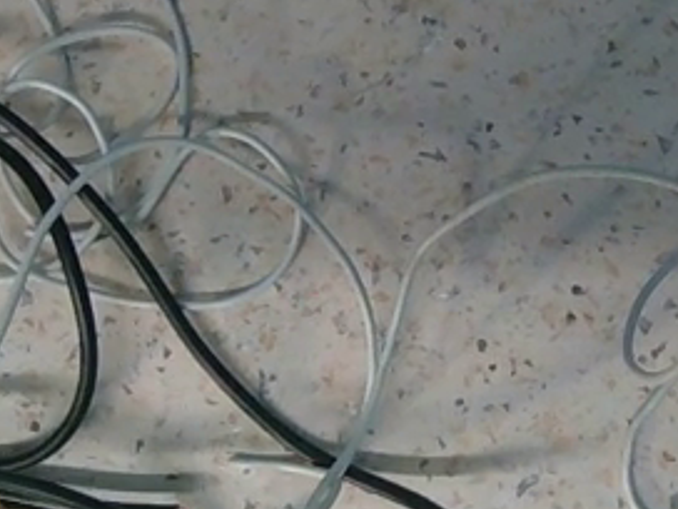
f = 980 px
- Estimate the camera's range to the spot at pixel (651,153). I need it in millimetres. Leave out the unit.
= 181
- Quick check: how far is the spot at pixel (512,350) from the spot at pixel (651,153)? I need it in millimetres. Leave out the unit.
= 46
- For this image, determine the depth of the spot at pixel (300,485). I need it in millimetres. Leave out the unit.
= 196
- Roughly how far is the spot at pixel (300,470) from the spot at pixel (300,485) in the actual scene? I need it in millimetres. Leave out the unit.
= 3
